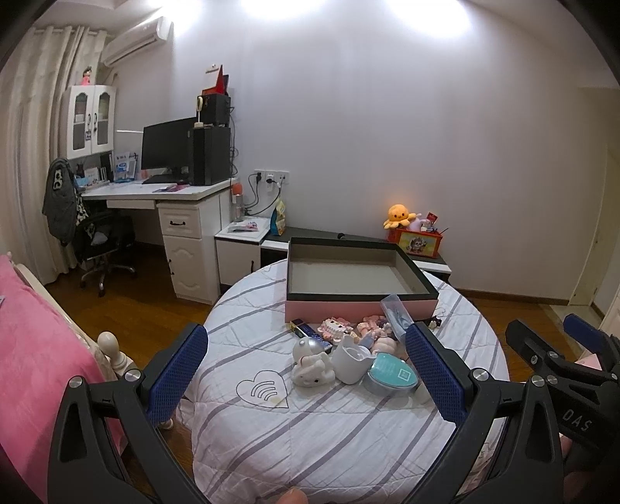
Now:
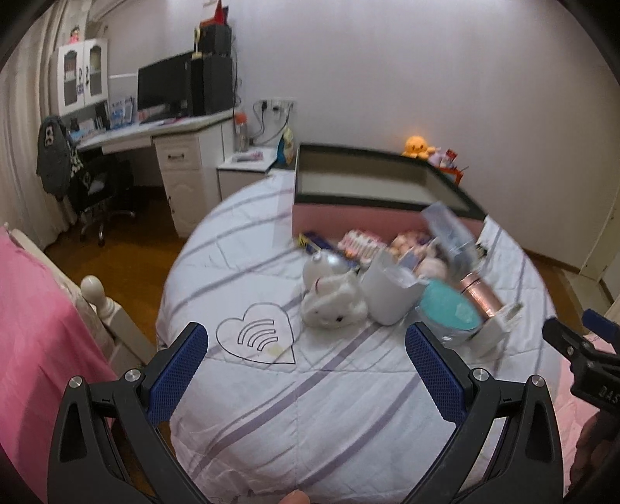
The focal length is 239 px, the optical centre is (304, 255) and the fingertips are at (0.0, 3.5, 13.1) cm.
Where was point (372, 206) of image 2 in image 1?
[344, 300]
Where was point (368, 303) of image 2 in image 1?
[335, 371]
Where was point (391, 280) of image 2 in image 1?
[350, 356]
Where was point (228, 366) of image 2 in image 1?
[245, 409]
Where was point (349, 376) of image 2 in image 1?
[323, 415]
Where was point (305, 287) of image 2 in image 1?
[294, 360]
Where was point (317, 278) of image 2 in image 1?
[301, 356]
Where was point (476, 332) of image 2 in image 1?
[416, 387]
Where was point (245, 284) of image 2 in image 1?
[253, 357]
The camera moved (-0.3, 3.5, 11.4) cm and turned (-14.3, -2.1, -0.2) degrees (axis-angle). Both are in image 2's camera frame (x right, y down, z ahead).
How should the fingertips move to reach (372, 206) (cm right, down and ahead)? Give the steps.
In image 1: (344, 300)
Lens distortion: too large to triangulate
Estimated depth ~ 26.7 cm
Right of the camera ~ 8.0 cm
Down from the camera ~ -5.6 cm
Offset = (right, down, depth) - fingertips = (8.0, -5.6, 26.7) - (0.0, 3.5, 13.1) = (8.0, -9.1, 13.6) cm
Would the fingertips close on that exact spot? no
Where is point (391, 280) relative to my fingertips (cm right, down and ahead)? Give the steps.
In image 1: (350, 356)
Lens distortion: small
Without the rotation = (350, 356) rotated by (14.3, 2.1, 0.2) degrees = (355, 292)
Parallax in x = 355 - 391 = -36 px
Pixels from centre = 355 - 304 = 51 px
Depth = (focal length * move right - pixels from centre * move ahead) / parallax = (239 * (-0.3) - 51 * 11.4) / (-36) = (-71.7 - 581.4) / (-36) = -653.1 / (-36) = 18.1 cm
Right of the camera ~ 6.9 cm
Down from the camera ~ 2.1 cm
Offset = (right, down, depth) - fingertips = (6.9, 2.1, 18.1) - (0.0, 3.5, 13.1) = (6.9, -1.4, 5.0) cm
Would the fingertips close on that exact spot? no
